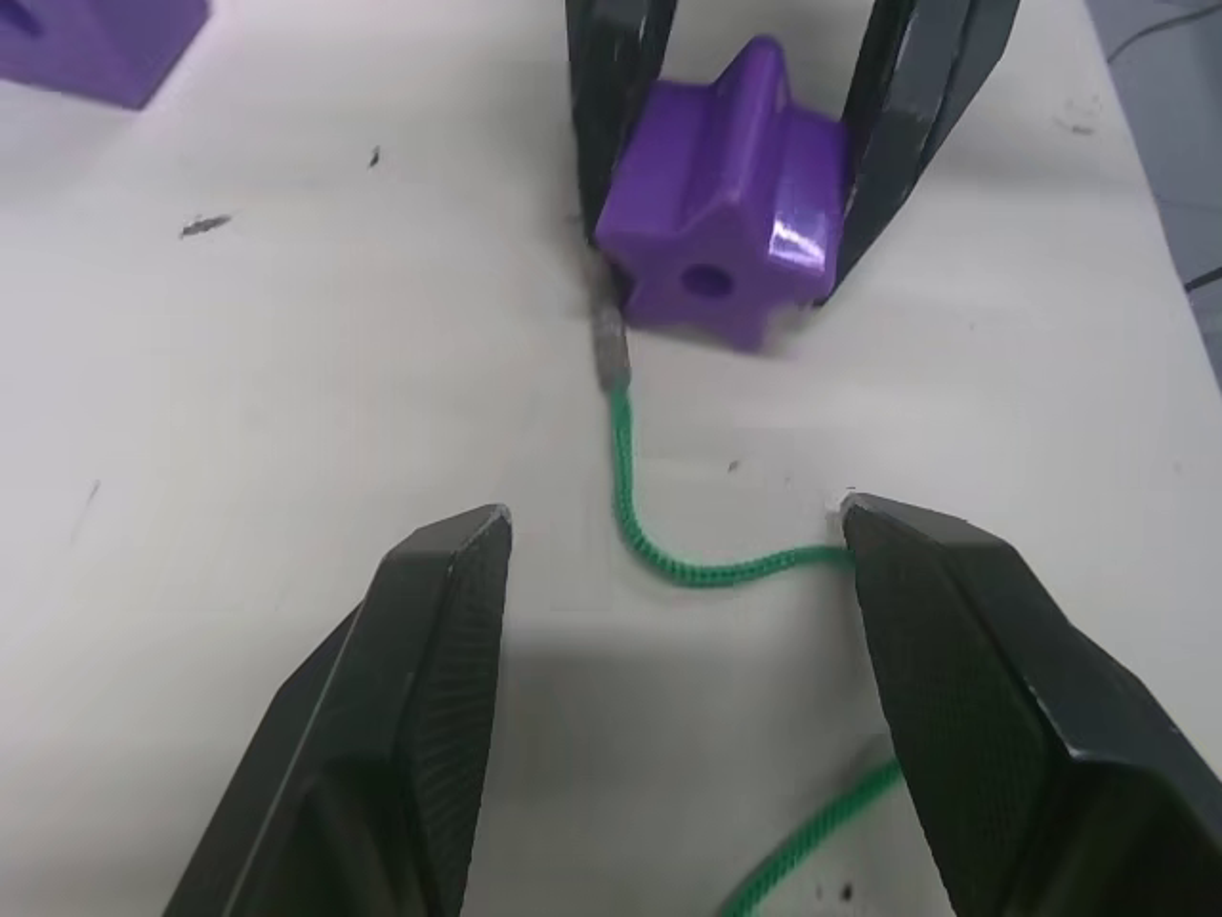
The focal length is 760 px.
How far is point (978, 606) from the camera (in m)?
0.07
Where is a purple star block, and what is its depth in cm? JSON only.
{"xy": [722, 214], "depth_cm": 9.5}
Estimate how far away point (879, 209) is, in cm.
10.4
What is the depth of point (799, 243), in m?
0.10
